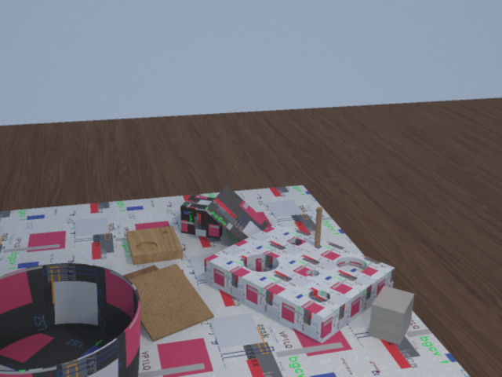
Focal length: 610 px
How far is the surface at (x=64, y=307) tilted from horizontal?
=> 85°
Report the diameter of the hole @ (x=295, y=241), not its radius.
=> 0.9 inches
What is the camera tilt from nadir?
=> 67°
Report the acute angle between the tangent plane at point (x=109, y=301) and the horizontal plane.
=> 86°
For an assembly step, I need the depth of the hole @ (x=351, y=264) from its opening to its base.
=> 0.6 inches
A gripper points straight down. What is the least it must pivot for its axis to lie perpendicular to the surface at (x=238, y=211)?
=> 39°
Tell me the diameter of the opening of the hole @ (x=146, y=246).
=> 1.4 inches
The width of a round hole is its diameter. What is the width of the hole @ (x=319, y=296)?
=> 1.2 inches
